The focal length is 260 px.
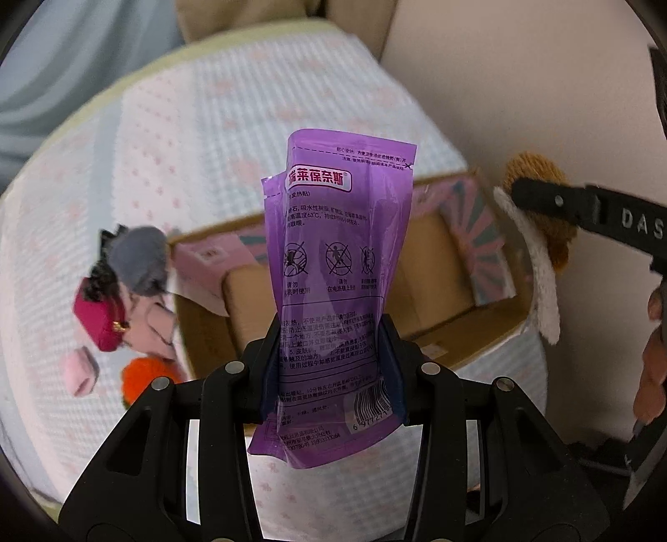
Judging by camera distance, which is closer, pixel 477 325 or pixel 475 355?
pixel 475 355

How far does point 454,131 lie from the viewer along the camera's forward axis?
0.506 metres

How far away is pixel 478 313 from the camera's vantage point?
272 millimetres

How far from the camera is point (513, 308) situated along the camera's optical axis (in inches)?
8.68

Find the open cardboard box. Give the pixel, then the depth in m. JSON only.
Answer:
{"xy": [459, 329], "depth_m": 0.247}

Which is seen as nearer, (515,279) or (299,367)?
(299,367)

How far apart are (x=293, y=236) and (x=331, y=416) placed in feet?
0.257

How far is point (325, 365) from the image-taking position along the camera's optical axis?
0.099 m

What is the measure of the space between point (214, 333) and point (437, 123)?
25.55 inches

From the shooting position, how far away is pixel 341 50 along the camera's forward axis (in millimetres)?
406

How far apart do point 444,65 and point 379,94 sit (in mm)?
233

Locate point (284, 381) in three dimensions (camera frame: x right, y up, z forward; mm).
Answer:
(-19, -48, 93)

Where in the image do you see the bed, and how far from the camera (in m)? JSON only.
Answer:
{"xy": [250, 125], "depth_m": 0.335}

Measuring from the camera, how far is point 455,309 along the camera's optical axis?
28.7 centimetres

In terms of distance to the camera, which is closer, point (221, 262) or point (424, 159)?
point (221, 262)

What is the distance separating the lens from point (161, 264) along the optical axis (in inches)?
9.30

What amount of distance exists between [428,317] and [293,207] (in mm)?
239

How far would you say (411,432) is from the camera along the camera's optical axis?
239 mm

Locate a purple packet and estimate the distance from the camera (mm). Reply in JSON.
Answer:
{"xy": [338, 267], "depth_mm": 104}

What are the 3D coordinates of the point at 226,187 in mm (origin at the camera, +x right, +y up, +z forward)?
(-138, 95, 308)
